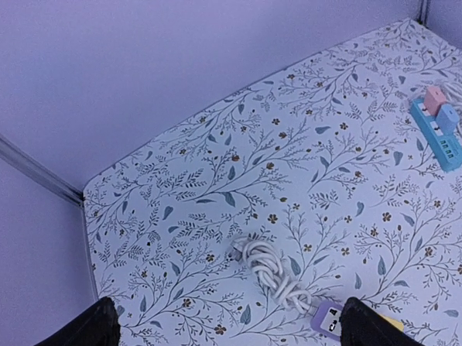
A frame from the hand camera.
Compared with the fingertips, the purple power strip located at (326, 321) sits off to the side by 13.6 cm right.
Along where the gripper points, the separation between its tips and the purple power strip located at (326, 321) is 14.5 cm.
